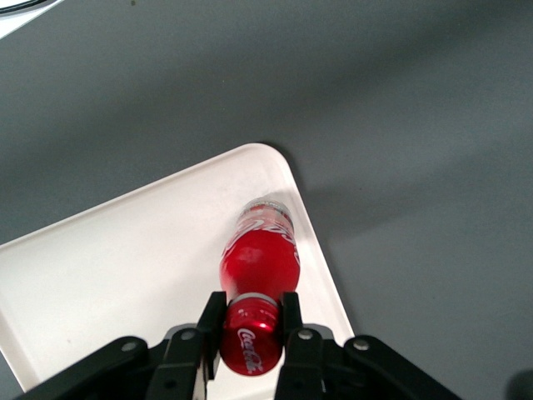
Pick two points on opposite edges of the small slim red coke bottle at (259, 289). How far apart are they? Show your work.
Physical size ≈ 4.1 cm
Endpoints: (222, 289), (295, 289)
Size in pixels = 295 - 222 = 73 px
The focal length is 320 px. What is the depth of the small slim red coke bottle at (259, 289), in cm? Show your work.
Depth = focal length × physical size / size in pixels = 320 × 4.1 / 73 = 18.0 cm
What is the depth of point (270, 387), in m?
0.349
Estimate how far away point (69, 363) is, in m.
0.352
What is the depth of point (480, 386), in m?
0.344
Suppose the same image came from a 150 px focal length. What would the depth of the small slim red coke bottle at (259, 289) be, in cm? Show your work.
Depth = focal length × physical size / size in pixels = 150 × 4.1 / 73 = 8.4 cm
